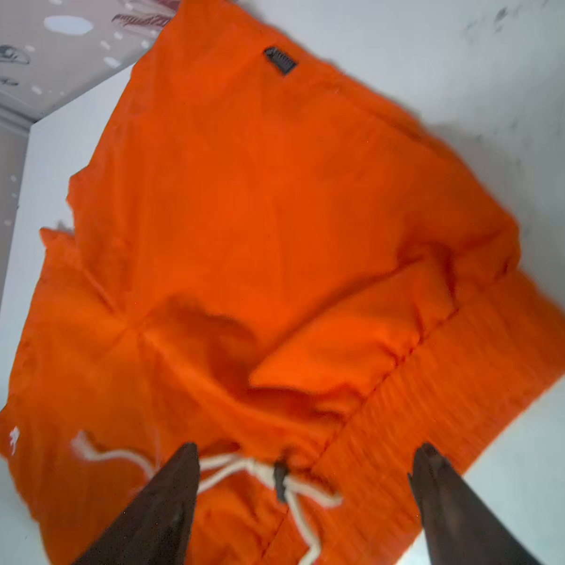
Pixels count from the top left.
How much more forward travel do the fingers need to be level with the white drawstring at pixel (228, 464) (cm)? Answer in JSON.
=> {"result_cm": 8.3}
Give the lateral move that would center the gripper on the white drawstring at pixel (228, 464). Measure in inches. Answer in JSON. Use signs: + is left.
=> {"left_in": 2.1}
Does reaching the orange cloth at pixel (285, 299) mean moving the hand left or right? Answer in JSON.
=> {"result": "left"}
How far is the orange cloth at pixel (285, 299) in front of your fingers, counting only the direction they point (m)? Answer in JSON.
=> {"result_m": 0.145}
